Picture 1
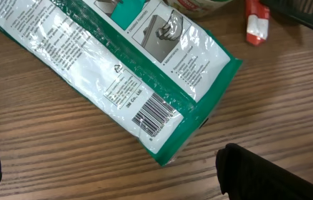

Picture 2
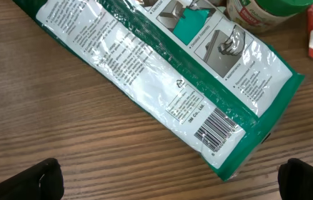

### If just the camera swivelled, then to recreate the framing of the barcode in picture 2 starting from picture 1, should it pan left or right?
Left

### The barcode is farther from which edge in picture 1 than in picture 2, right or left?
Right

